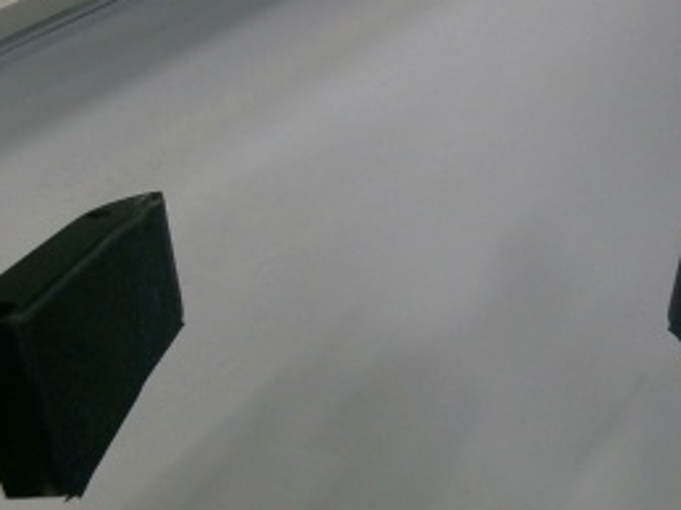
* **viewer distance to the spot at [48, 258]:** 8 centimeters
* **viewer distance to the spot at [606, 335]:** 14 centimeters
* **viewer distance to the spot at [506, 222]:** 16 centimeters
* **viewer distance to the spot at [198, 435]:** 13 centimeters
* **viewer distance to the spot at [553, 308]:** 14 centimeters
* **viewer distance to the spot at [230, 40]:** 20 centimeters
